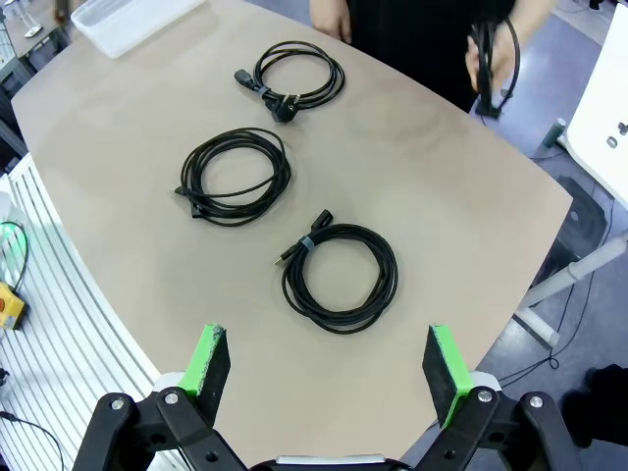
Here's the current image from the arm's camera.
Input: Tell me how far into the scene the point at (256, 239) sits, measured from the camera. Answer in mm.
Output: Maybe 465 millimetres.
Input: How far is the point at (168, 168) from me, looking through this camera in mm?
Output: The point at (168, 168) sits about 520 millimetres away.
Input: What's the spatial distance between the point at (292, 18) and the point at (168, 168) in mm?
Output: They're about 2056 millimetres apart.
